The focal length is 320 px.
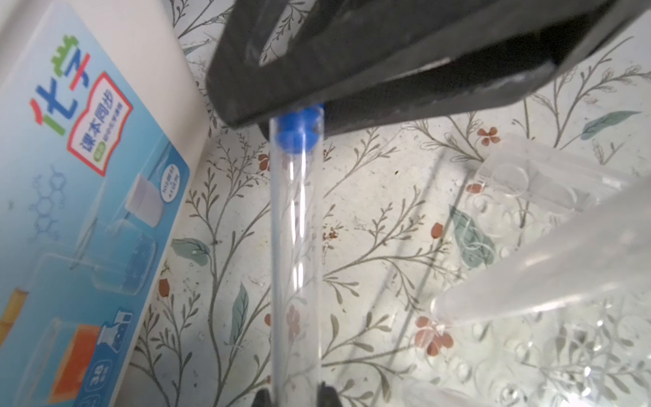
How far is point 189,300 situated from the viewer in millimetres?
166

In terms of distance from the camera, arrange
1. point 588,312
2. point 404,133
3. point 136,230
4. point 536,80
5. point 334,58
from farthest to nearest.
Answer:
point 404,133 → point 588,312 → point 136,230 → point 536,80 → point 334,58

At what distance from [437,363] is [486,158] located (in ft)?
0.351

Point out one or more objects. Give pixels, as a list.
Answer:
- clear blue-capped test tube [294, 255]

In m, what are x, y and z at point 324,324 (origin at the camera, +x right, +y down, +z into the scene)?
(-0.001, 0.058, 0.160)

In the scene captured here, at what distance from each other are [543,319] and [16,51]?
0.706 feet

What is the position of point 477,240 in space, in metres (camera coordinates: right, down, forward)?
(0.077, 0.018, 0.172)

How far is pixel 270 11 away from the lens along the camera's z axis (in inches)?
2.99

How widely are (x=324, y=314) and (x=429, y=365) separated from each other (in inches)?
2.09

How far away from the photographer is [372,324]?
6.28 inches

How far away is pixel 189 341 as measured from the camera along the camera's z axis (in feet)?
0.519

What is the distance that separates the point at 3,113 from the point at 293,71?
0.241ft

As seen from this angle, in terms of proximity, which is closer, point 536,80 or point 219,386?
point 536,80

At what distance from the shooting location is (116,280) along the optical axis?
0.125 meters

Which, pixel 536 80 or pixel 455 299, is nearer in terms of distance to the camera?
pixel 536 80

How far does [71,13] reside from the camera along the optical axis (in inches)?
3.52

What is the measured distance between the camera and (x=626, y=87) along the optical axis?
20.2 cm

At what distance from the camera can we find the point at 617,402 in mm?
145
